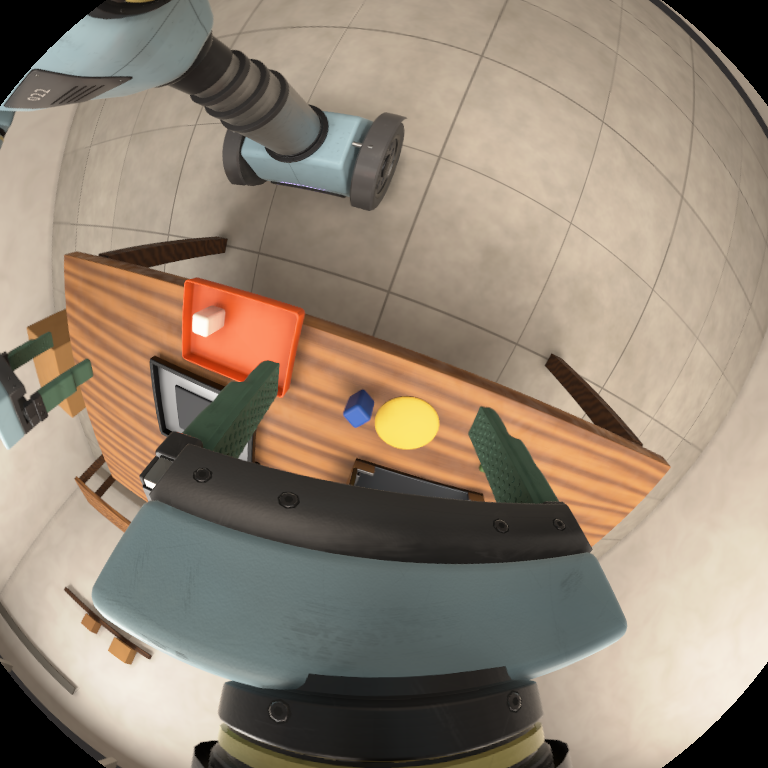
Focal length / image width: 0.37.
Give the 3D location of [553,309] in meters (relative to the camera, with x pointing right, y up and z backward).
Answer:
(0.737, 0.324, -1.064)

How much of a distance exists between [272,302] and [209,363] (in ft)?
0.606

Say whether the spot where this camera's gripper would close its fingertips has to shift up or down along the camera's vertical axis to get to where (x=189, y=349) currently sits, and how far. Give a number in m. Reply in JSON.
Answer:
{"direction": "up", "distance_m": 0.074}

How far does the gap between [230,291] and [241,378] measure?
5.96 inches

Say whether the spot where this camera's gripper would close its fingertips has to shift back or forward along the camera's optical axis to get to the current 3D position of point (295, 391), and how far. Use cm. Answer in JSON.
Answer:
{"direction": "forward", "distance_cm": 32.4}

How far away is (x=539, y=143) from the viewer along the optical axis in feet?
2.418

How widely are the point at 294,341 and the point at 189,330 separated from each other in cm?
22.4

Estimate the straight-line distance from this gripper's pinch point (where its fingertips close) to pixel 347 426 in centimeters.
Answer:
35.9

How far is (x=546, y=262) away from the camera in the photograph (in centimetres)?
97.7

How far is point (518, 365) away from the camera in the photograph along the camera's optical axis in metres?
1.203

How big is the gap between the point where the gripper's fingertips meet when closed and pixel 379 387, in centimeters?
30.4

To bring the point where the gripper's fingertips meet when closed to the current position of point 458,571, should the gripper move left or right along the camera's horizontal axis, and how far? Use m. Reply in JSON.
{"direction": "right", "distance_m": 0.017}

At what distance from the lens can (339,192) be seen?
769 mm

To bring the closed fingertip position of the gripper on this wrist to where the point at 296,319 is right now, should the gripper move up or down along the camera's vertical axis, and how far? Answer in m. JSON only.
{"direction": "up", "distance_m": 0.101}

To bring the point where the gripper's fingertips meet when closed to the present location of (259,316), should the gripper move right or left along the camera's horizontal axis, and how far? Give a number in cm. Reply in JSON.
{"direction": "left", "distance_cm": 19.4}

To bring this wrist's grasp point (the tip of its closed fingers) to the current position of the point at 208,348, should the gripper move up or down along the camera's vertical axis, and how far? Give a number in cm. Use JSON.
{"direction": "up", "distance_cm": 7.4}

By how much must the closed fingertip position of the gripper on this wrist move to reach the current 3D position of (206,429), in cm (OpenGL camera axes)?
(-5.7, -0.6, 7.1)

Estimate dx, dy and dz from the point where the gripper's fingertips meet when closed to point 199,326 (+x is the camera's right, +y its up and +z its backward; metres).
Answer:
(-0.281, 0.097, -0.217)

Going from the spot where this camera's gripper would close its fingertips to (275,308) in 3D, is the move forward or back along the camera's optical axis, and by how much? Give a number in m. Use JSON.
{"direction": "forward", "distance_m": 0.253}

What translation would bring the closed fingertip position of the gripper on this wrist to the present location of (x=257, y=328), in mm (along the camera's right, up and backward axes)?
(-201, 98, -271)
